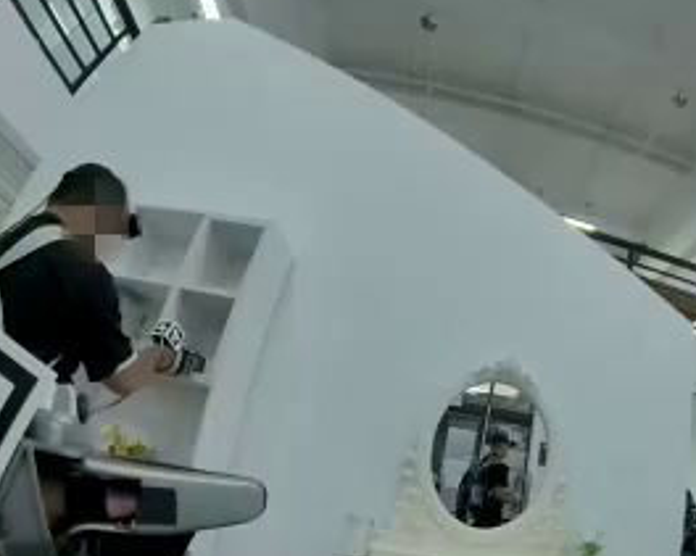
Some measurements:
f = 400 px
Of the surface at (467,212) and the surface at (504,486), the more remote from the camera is the surface at (467,212).
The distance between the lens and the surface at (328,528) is 1.33 metres.
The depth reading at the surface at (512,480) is 1.27 metres.
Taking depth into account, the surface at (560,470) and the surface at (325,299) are 1.18 metres apart.
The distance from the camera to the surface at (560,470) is 1.21 metres.
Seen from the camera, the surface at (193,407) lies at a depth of 1.45 metres.
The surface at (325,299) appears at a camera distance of 1.76 metres.
